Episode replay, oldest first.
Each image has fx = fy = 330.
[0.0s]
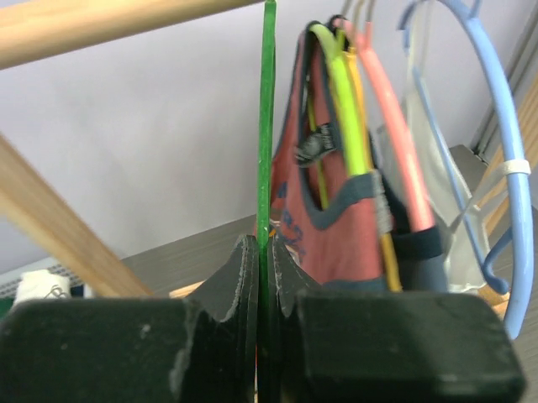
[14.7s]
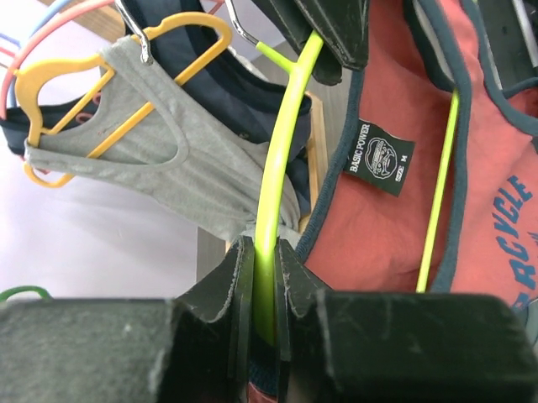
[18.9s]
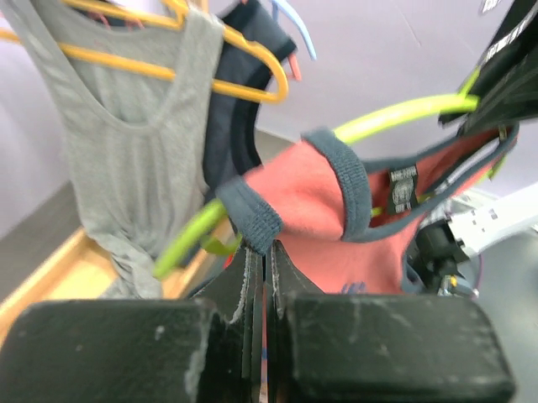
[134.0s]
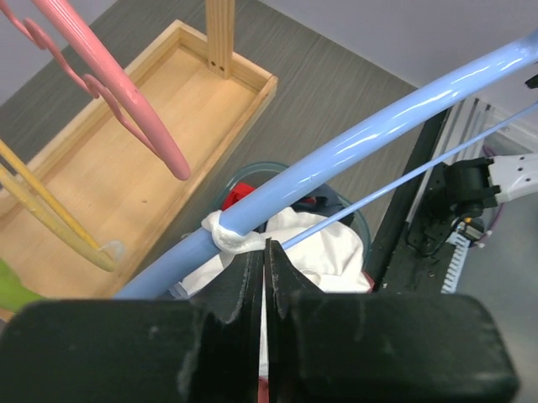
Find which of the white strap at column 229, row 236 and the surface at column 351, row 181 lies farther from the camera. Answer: surface at column 351, row 181
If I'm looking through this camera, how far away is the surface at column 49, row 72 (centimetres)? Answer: 61.9
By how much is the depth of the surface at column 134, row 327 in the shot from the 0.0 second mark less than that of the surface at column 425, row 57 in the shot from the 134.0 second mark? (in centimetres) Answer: 67.1
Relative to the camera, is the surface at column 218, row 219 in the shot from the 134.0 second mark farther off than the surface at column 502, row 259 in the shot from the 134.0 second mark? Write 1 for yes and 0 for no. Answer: 0
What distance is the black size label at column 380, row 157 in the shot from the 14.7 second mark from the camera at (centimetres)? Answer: 20.4
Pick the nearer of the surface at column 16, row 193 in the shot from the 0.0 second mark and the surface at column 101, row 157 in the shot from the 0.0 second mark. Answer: surface at column 16, row 193 in the shot from the 0.0 second mark
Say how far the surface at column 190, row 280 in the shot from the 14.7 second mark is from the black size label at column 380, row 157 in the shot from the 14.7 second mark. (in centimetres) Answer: 71.4
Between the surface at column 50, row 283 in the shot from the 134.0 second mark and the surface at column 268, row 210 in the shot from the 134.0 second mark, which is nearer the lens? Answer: surface at column 268, row 210 in the shot from the 134.0 second mark
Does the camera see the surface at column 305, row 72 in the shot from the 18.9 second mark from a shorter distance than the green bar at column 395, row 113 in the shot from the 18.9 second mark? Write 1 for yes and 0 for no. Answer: 0
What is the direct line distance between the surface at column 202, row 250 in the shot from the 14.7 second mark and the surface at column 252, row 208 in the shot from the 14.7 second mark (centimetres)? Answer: 26.6
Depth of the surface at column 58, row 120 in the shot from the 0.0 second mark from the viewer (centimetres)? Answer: 49.7
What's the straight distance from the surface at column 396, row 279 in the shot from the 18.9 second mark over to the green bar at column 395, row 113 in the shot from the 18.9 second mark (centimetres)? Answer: 19.0
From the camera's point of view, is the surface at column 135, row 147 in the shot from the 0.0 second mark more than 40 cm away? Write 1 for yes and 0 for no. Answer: 1
